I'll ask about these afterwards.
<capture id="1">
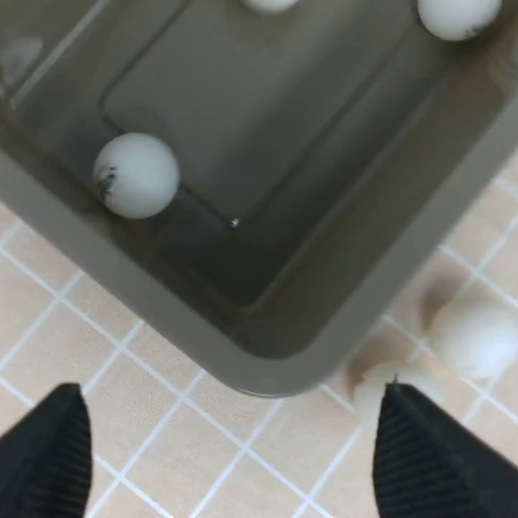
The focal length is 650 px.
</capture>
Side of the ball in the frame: left.
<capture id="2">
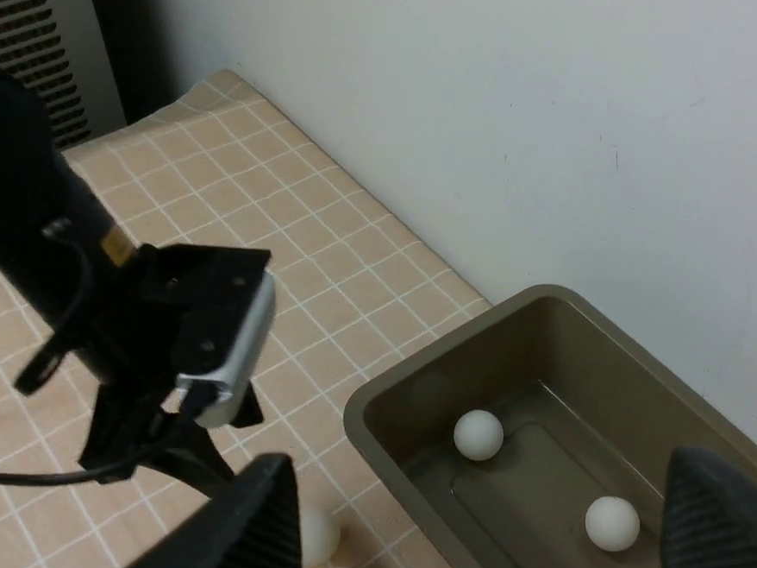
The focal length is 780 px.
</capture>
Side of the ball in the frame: right.
